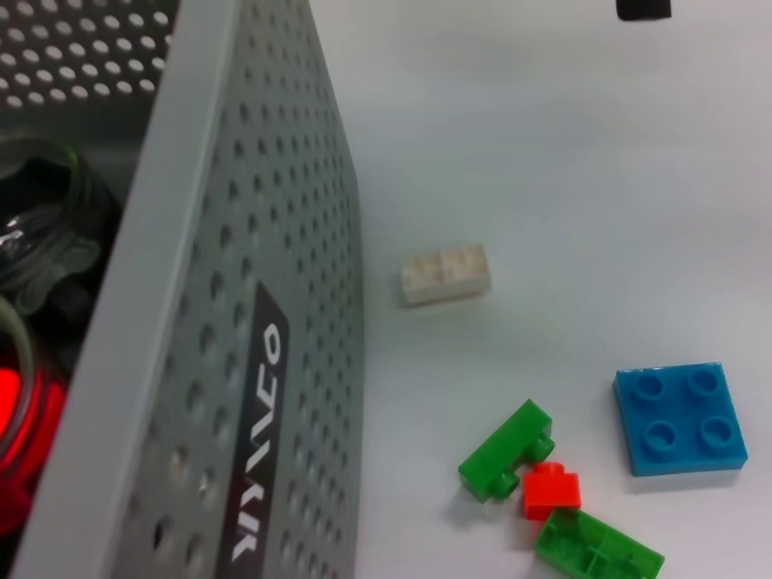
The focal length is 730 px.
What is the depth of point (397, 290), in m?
0.271
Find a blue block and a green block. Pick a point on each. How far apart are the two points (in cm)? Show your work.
Blue block: at (679, 419), depth: about 21.8 cm
Green block: at (588, 549), depth: about 20.5 cm
Offset in the image plane: about 4.6 cm
Depth offset = 21.8 - 20.5 = 1.3 cm
Straight-line distance = sqrt(offset in the image plane^2 + depth offset^2) = sqrt(4.6^2 + 1.3^2) = 4.8 cm
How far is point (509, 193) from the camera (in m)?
0.284
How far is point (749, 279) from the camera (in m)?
0.248
